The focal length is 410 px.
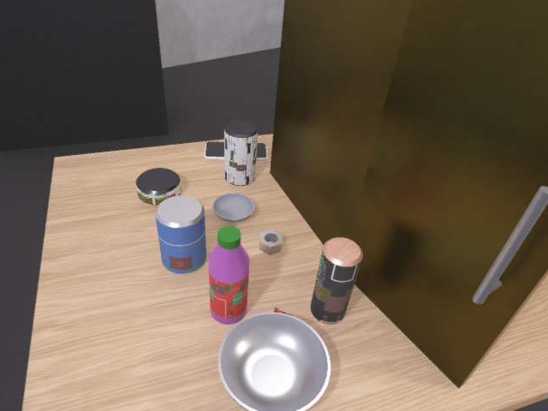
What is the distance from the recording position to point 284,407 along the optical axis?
49.7 cm

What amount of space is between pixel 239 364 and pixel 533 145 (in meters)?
0.417

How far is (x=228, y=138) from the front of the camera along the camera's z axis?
78.6cm

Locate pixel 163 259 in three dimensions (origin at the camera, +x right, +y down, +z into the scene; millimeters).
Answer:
(-179, 86, 649)

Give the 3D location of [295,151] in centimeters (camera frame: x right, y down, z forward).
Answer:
(4.0, -10.1, 75.7)

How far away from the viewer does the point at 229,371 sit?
20.36 inches

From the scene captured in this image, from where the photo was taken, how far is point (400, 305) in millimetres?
587

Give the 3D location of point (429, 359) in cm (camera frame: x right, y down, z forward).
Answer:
(21.6, 21.3, 57.1)

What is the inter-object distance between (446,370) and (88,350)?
0.481 metres

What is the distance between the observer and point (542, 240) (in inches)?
15.35

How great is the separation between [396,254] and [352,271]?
75 mm

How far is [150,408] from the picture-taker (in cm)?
49.1

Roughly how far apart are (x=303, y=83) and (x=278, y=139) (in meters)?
0.162

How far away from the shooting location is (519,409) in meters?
1.154

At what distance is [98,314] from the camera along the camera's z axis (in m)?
0.586

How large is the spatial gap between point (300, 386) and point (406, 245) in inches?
9.02

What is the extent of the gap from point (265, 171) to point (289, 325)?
41.4 cm

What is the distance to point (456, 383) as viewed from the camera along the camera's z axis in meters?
0.542
